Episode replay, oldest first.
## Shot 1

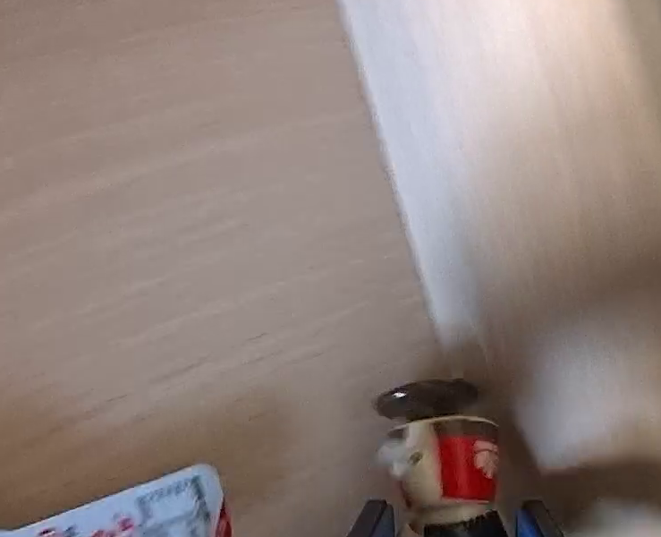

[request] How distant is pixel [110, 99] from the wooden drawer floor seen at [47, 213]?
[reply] It comes to 0.038 m.
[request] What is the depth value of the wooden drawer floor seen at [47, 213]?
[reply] Its depth is about 0.189 m.
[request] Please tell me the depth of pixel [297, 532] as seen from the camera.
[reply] It's 0.208 m away.
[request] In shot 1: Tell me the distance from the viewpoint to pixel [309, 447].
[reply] 0.214 m, roughly.
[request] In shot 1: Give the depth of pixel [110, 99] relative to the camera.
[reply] I'd estimate 0.197 m.
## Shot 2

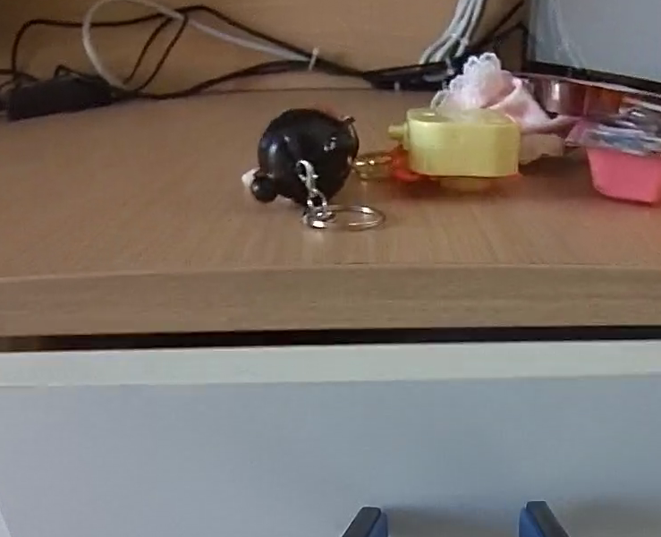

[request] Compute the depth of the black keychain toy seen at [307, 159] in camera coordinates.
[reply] 0.206 m or so.
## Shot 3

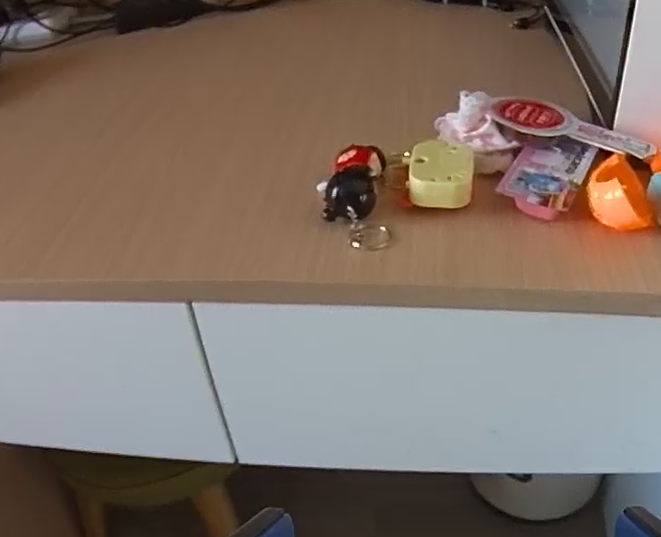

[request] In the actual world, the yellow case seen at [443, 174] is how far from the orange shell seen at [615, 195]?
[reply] 0.102 m or so.
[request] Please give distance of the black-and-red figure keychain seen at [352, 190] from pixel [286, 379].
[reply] About 0.120 m.
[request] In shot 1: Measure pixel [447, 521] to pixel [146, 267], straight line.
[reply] Close to 0.115 m.
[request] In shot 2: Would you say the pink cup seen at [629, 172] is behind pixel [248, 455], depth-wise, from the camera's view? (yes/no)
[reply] Yes.
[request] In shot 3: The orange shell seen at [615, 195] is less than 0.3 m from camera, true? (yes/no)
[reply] No.
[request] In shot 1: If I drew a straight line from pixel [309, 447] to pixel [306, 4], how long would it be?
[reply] My estimate is 0.145 m.
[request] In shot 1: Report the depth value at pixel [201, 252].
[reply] About 0.206 m.
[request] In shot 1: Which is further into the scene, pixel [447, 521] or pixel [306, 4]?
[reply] Pixel [306, 4] is more distant.
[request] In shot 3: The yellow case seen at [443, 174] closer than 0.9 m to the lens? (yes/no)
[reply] Yes.
